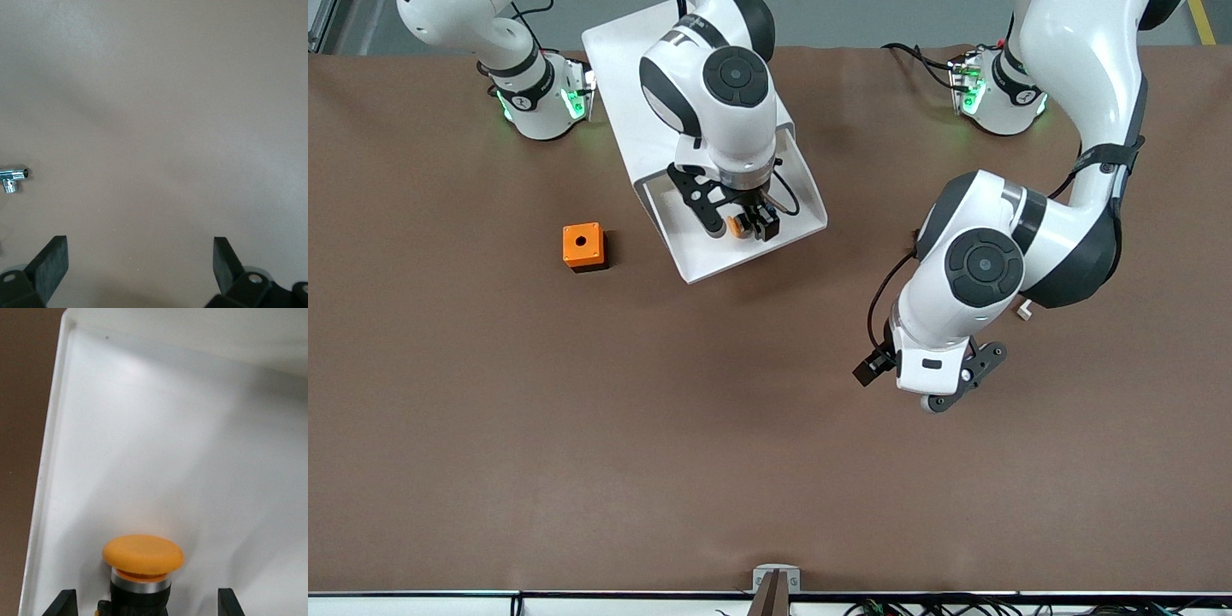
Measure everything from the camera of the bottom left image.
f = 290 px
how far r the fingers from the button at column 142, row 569 46 millimetres
